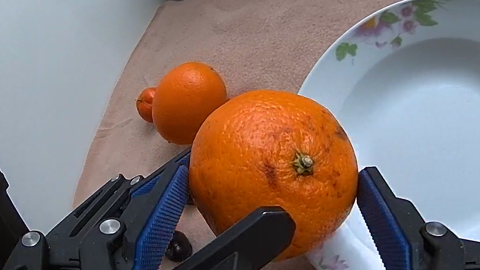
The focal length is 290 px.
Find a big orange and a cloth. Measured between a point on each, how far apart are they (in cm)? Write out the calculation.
Big orange: pixel (274, 168), depth ≈ 9.5 cm
Cloth: pixel (267, 22), depth ≈ 28.4 cm
Offset across the image ≈ 9.6 cm
Depth offset = 28.4 - 9.5 = 18.9 cm
Total distance = sqrt(offset across the image^2 + depth offset^2) = sqrt(9.6^2 + 18.9^2) = 21.2 cm
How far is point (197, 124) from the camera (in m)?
0.242
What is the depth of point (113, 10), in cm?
42.0
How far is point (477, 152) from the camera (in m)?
0.130
